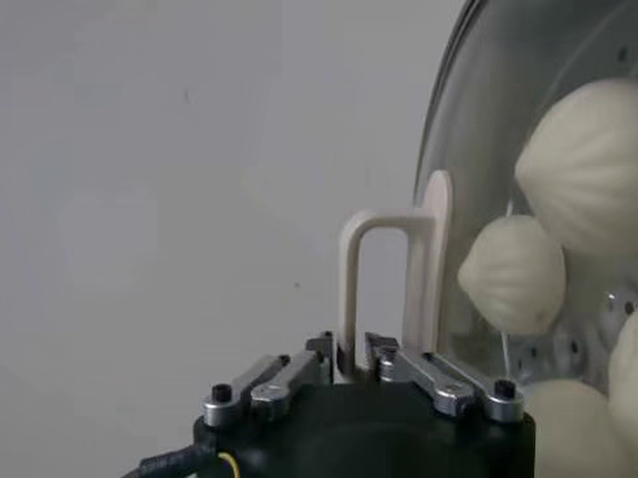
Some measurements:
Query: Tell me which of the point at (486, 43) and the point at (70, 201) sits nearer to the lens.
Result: The point at (486, 43)
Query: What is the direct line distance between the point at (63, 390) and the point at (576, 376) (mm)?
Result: About 600 mm
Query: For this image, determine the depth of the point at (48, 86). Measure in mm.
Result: About 510 mm
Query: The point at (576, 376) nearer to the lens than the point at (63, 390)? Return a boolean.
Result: True
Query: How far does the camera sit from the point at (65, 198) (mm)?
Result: About 529 mm
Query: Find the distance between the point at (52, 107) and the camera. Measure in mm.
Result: About 513 mm
